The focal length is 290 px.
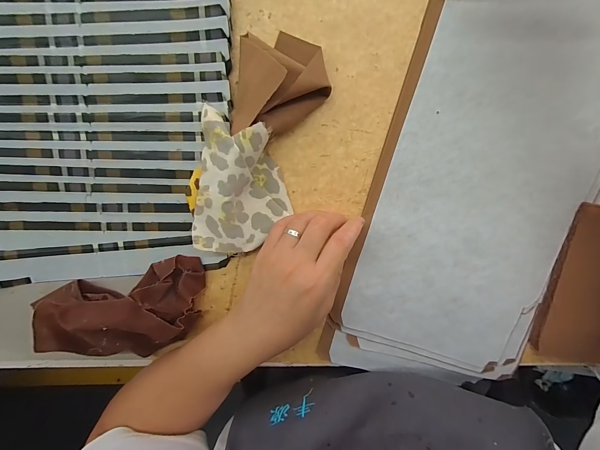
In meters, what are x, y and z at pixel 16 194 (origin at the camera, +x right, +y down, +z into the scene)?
(-0.274, -0.029, 0.285)

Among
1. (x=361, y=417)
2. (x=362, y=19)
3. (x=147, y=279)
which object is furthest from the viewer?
(x=147, y=279)

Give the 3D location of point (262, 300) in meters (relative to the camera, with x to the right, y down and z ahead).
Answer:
(-0.029, 0.060, 0.233)

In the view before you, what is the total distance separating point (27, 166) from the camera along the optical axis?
0.907 feet

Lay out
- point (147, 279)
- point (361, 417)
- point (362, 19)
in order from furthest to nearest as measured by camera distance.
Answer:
point (147, 279) > point (362, 19) > point (361, 417)

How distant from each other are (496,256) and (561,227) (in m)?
0.062

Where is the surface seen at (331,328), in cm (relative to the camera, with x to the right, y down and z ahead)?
(3.1, 10.4, 29.6)

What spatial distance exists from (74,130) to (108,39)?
0.087 meters

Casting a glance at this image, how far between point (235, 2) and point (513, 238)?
0.325m

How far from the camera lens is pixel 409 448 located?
0.180 meters

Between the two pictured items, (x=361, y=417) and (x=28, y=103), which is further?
(x=28, y=103)

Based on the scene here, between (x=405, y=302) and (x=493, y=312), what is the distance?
0.085 metres

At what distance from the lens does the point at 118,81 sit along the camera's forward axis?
0.264 m

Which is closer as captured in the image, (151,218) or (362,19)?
(362,19)

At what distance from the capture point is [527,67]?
250 millimetres

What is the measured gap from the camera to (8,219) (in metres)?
0.289

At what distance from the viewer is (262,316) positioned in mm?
232

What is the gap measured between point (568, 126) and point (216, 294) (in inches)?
14.04

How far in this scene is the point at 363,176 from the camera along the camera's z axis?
27.3cm

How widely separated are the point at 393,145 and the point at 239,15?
0.173m

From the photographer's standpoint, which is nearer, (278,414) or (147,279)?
(278,414)

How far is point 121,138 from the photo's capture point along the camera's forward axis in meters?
0.271

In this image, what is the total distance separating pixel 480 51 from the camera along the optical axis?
0.812 ft
